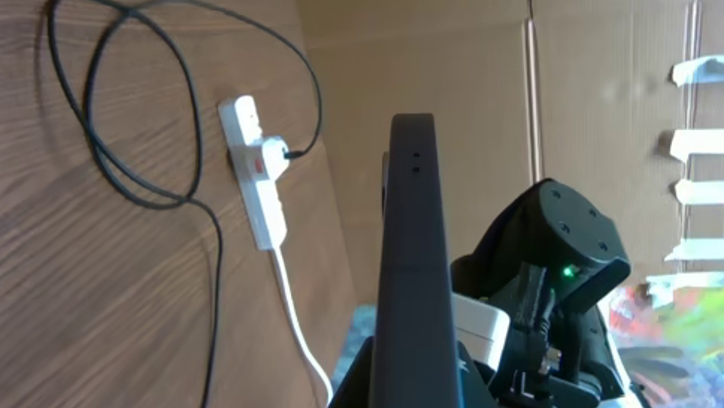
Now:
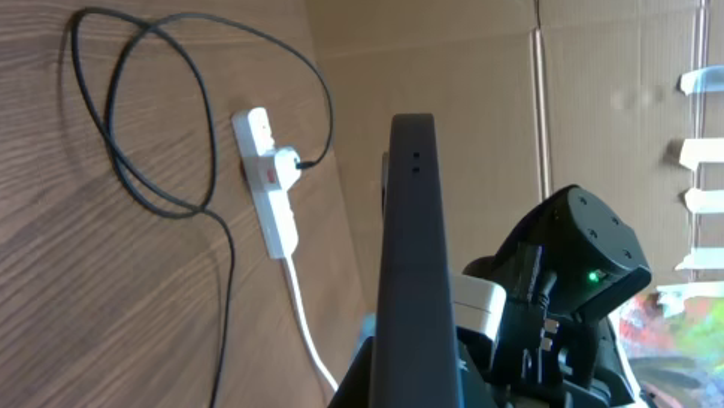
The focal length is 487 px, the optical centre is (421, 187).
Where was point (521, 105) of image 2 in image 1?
[513, 95]
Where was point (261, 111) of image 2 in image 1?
[249, 99]
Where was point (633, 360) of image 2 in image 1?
[622, 351]
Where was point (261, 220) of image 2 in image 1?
[249, 211]
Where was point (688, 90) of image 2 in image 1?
[680, 81]
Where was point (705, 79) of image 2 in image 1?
[697, 71]
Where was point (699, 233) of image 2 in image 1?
[688, 224]
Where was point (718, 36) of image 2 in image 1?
[711, 27]
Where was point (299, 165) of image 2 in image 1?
[287, 154]
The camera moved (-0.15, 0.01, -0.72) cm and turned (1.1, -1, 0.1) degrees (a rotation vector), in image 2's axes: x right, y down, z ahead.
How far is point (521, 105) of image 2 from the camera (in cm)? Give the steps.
Match in image 1: (513, 95)
Lens distortion: small
Corrected for the turn = (513, 95) rotated by (-1.1, 1, -0.1) degrees = (521, 104)
Parallax in y = 104 - 105 = -1 px, too small to triangulate
Estimated depth ≈ 96.2 cm
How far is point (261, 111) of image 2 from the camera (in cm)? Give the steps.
Match in image 1: (249, 99)
Lens distortion: small
Corrected for the turn = (249, 99) rotated by (-1.1, 1, -0.1) degrees = (259, 109)
Parallax in x = 259 - 261 = -2 px, too small to triangulate
Estimated depth ≈ 63.9 cm
